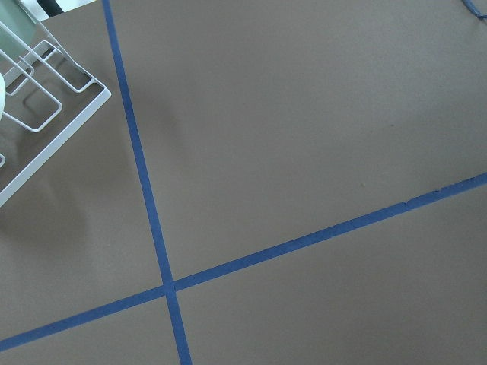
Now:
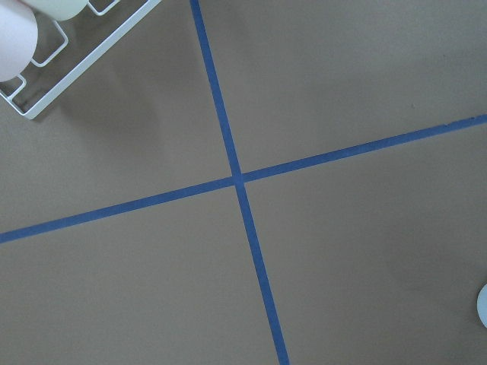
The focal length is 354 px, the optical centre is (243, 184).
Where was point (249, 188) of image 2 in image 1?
[181, 297]
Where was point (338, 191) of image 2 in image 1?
[284, 293]
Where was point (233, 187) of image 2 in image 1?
[164, 298]
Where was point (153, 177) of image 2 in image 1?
[78, 293]
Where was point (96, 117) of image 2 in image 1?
[27, 231]
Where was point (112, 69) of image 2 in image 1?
[47, 181]
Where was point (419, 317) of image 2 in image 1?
out of view
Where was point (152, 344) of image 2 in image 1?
out of view
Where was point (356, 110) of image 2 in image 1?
[298, 197]
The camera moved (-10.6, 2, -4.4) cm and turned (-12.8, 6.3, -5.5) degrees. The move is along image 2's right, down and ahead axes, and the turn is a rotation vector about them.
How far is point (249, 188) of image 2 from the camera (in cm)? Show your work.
In image 1: (181, 297)
Lens distortion: small
Without the rotation = (181, 297) rotated by (12.8, -6.3, 5.5) degrees = (137, 208)
Disparity in x = 137 - 249 = -112 px
Pixels from centre = 137 - 243 = -106 px
Depth = (focal length · move right - pixels from centre · move ahead) / disparity = (354 · (-10.6) - (-106) · (-4.4)) / (-112) = (-3752.4 - 466.4) / (-112) = -4218.8 / (-112) = 37.7 cm
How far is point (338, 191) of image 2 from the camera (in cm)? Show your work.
In image 1: (284, 293)
Lens distortion: small
Without the rotation = (284, 293) rotated by (12.8, -6.3, 5.5) degrees = (237, 212)
Disparity in x = 237 - 338 = -101 px
Pixels from centre = 237 - 243 = -6 px
Depth = (focal length · move right - pixels from centre · move ahead) / disparity = (354 · (-10.6) - (-6) · (-4.4)) / (-101) = (-3752.4 - 26.4) / (-101) = -3778.8 / (-101) = 37.4 cm
